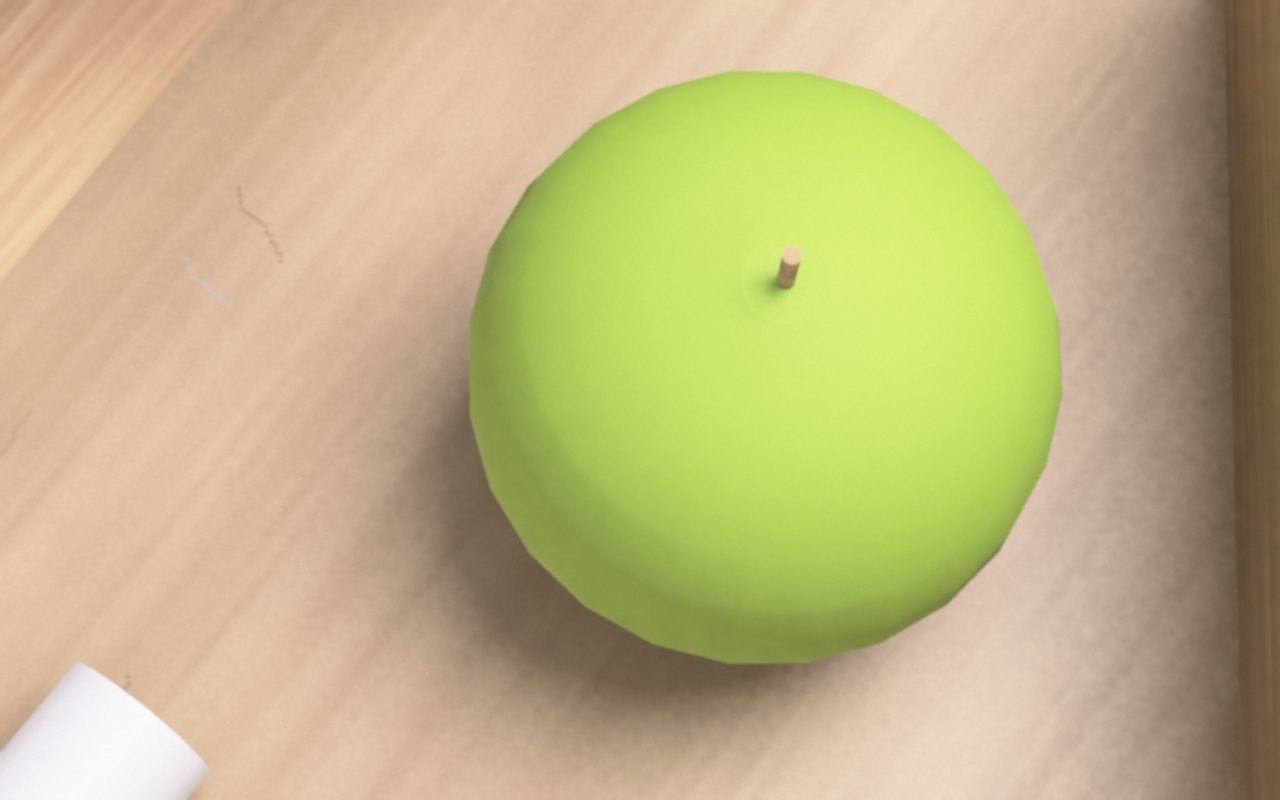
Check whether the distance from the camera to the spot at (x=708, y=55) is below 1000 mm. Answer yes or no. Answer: Yes
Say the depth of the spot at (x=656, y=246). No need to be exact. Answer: About 483 mm
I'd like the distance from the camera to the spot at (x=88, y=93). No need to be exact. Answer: About 565 mm
